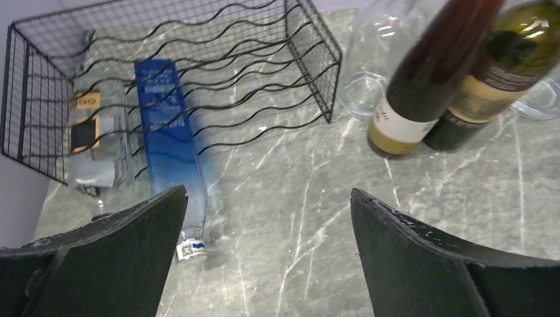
Operator: Distance of pixel (76, 240) from the lens? [millimetres]
Robot: Roughly 77 mm from the viewpoint.
Operator: Could you tell me how far apart pixel (146, 109) and pixel (316, 284) really are? [millimetres]
Robot: I'd say 313 mm.
Operator: Can you estimate how far pixel (89, 103) is from pixel (181, 200)? [millimetres]
Robot: approx 330 mm
Operator: How far back from the lens is pixel (146, 109)? [millimetres]
Robot: Pixel (146, 109) sits about 374 mm away.
